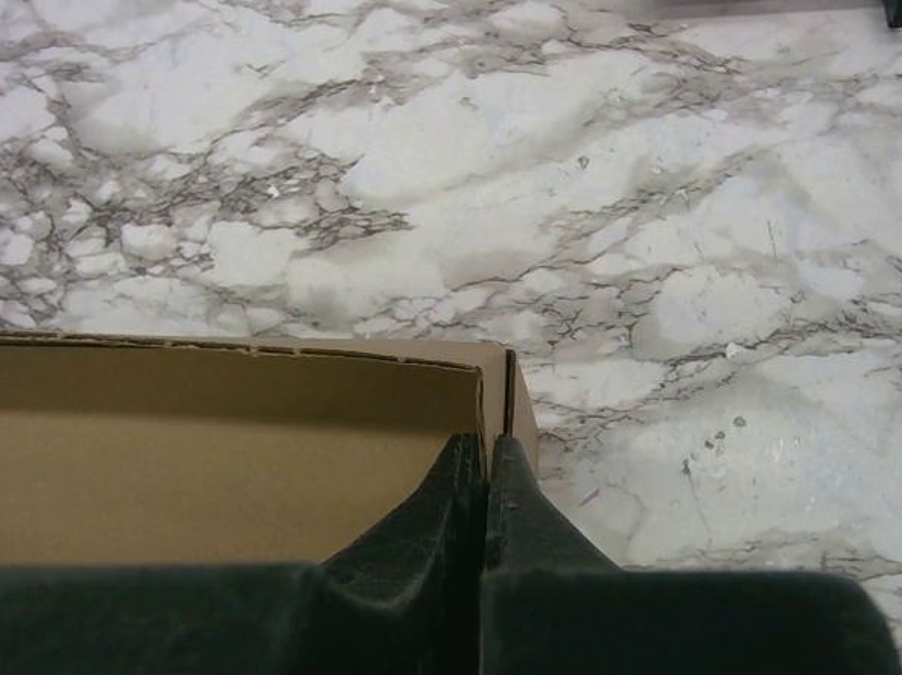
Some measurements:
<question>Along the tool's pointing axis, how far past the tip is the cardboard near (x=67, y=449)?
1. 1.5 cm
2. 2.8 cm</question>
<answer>1</answer>
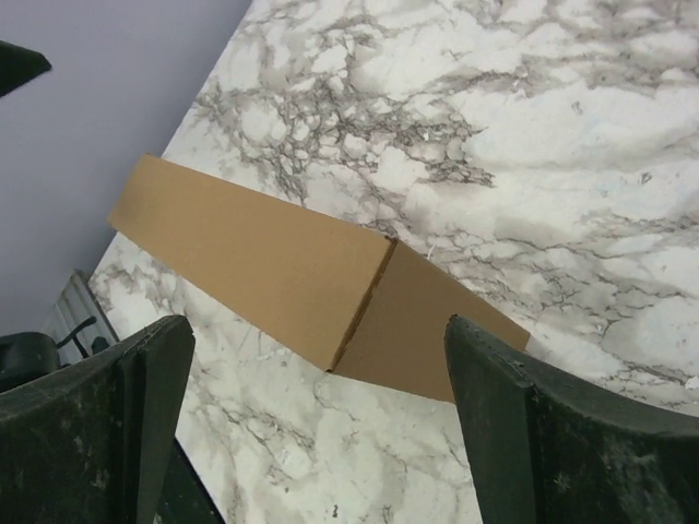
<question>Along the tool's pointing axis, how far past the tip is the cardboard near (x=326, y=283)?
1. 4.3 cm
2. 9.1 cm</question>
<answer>1</answer>
